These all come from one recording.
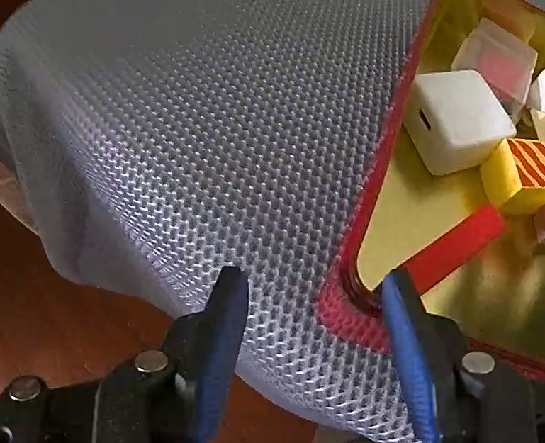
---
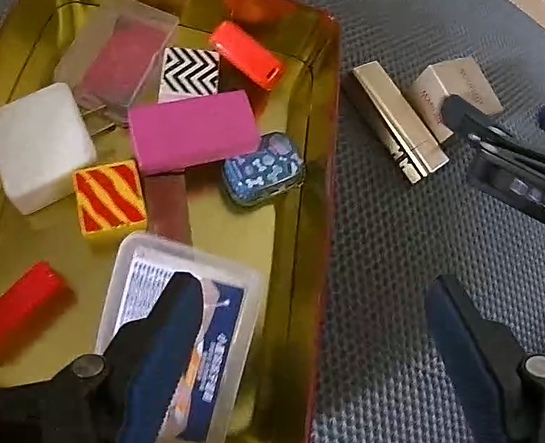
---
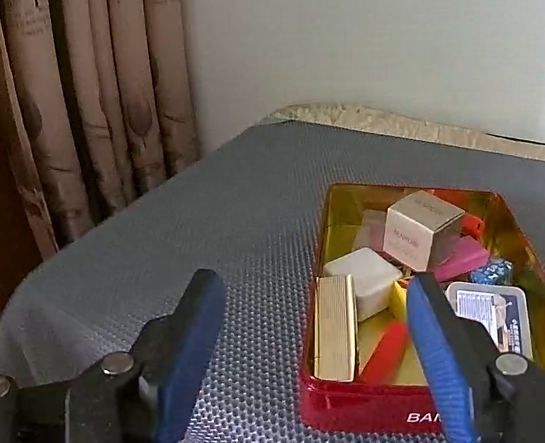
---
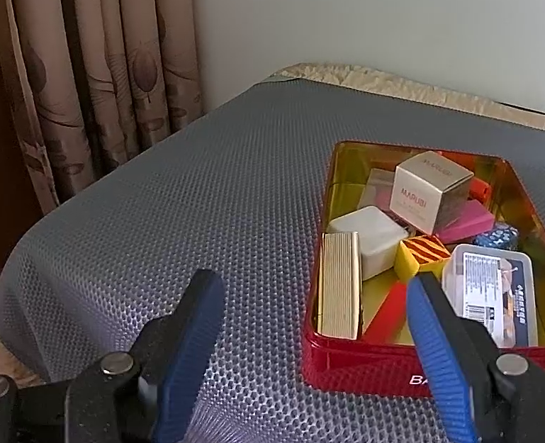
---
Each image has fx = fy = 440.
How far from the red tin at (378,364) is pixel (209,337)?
15.4 cm
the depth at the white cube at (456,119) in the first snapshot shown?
20.0 cm
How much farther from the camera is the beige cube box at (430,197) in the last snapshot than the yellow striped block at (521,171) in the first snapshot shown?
11.1 cm
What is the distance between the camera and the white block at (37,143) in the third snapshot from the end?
18.2 cm
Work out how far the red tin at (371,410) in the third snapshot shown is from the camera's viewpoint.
23.3 cm
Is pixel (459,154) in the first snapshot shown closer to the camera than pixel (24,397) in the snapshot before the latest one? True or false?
false
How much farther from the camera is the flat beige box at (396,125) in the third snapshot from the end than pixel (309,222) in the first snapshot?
4.9 cm
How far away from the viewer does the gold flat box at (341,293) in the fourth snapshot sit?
27.9 cm
